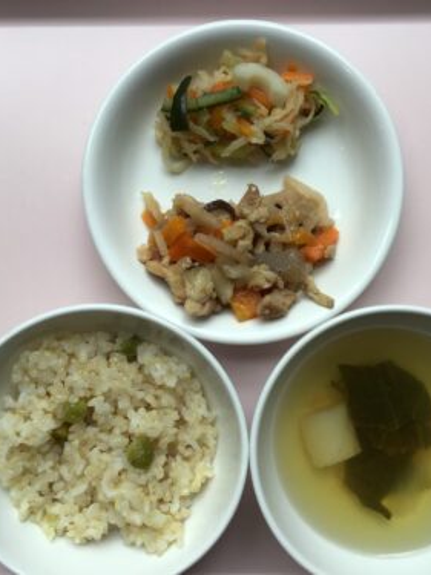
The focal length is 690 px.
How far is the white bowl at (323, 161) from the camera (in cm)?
30.4
